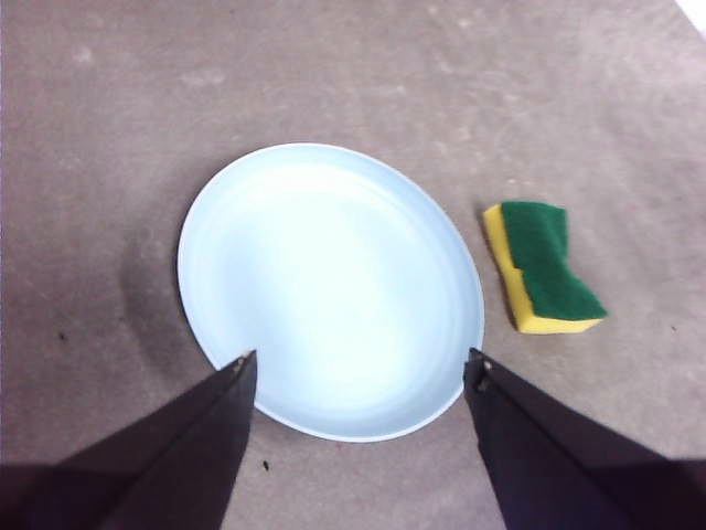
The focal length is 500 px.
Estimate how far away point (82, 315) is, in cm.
27.2
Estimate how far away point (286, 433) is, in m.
0.287
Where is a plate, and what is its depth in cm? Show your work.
Pixel: (330, 289)
Edges: (212, 177), (451, 405)
Span in the image = sqrt((451 - 212)^2 + (405 - 177)^2) = 330 px
Real span: about 21.0 cm
Depth = focal length * real span / span in the image = 500 * 21.0 / 330 = 31.8 cm
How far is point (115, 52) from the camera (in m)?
0.357
